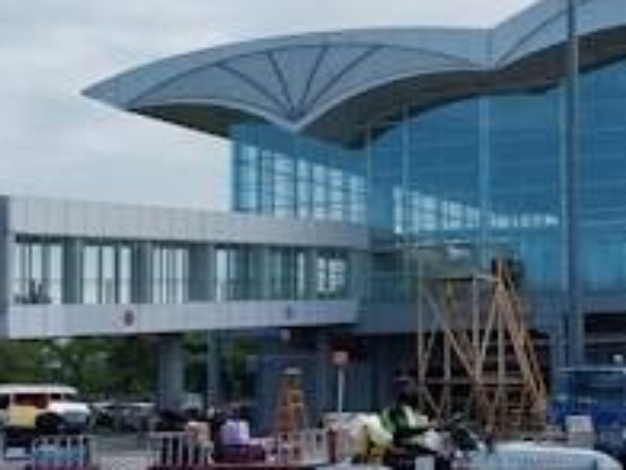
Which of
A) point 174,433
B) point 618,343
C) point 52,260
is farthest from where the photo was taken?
point 618,343

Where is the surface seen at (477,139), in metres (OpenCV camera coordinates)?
(6.54, -3.82, 61.90)

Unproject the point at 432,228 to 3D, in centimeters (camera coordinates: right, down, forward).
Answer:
(478, -26, 6204)

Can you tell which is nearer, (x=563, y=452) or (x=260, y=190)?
(x=563, y=452)

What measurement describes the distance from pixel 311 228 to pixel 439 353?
8.62m

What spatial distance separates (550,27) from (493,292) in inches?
593

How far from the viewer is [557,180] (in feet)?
194

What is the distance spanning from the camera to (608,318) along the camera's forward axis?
58148 mm

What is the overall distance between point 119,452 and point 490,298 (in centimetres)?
1183

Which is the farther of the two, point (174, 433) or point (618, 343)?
point (618, 343)

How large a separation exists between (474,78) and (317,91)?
660cm

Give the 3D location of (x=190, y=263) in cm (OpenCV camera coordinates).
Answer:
(-408, 98, 5334)

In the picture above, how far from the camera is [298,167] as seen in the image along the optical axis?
66.2 metres

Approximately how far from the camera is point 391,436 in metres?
16.3

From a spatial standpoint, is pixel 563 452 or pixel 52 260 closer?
pixel 563 452

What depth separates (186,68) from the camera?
214 feet

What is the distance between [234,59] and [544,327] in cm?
1754

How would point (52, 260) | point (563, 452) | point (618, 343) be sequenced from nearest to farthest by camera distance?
point (563, 452), point (52, 260), point (618, 343)

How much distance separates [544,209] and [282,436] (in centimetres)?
3576

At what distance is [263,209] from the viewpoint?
2649 inches

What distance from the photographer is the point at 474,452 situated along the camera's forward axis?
634 inches

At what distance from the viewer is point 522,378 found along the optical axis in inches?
1704

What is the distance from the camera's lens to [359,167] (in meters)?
65.6
